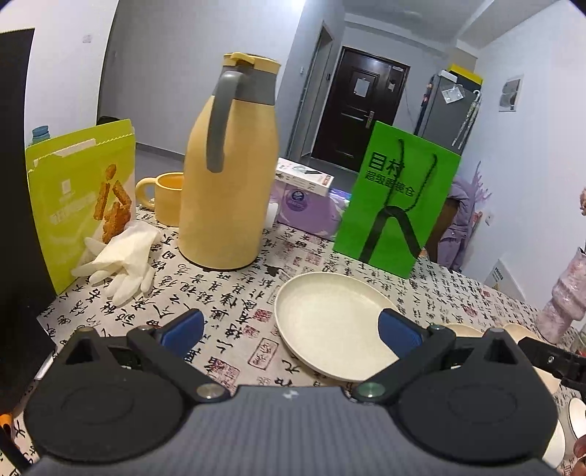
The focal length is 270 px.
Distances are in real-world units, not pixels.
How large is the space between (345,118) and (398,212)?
4.578 metres

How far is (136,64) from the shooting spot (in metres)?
2.659

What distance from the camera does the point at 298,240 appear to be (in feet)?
1.883

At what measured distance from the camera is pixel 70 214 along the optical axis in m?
0.273

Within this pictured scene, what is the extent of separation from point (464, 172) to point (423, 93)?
2.397 meters

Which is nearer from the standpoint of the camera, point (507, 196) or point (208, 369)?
point (208, 369)

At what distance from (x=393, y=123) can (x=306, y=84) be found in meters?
1.841

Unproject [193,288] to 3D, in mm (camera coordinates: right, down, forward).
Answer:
(-142, 65, 374)

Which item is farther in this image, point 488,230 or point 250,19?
point 250,19

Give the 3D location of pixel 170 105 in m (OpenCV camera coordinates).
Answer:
(-1.470, -1.680, 2.792)

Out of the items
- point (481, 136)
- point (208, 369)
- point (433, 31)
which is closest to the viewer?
point (208, 369)

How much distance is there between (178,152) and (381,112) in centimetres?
340.3

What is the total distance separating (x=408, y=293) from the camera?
49.3cm

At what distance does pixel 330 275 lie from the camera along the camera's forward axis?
45.0cm

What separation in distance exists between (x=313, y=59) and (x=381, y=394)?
4.004m

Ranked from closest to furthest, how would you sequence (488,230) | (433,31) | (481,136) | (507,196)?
(507,196) < (488,230) < (481,136) < (433,31)

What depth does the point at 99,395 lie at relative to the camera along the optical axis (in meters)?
0.046

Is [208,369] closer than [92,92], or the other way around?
[208,369]

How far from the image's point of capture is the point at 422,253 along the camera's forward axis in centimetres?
98.7

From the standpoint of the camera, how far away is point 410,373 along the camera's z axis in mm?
66

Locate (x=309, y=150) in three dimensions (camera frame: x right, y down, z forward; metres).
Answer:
(0.310, -1.641, 4.653)

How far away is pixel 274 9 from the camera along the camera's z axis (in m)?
2.027

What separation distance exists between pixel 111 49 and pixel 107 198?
435.7 centimetres
